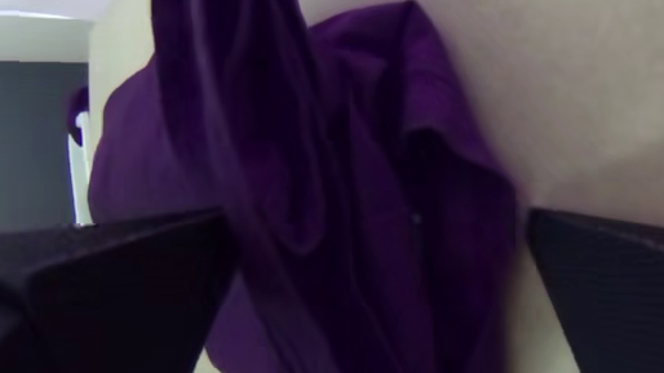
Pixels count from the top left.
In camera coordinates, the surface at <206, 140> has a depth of 10 cm.
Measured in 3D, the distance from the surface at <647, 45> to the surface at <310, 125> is 9 cm.
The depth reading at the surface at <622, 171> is 10 cm.
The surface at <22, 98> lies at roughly 129 cm from the camera.
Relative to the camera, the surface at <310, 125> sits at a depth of 10 cm.
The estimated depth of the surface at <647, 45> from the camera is 8 cm.
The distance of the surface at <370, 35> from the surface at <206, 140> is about 6 cm.
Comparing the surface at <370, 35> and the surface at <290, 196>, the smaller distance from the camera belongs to the surface at <290, 196>.
